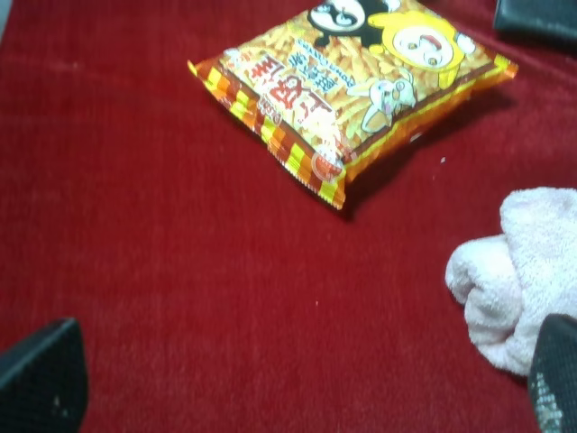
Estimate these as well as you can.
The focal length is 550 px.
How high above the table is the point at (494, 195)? 0.0 cm
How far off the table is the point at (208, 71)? 2.9 cm
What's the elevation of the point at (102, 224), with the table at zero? 0.0 cm
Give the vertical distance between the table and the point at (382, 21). 4.9 cm
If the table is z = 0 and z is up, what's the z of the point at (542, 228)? 9.1 cm
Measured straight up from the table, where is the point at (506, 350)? 2.4 cm
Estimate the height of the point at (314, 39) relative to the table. 4.9 cm
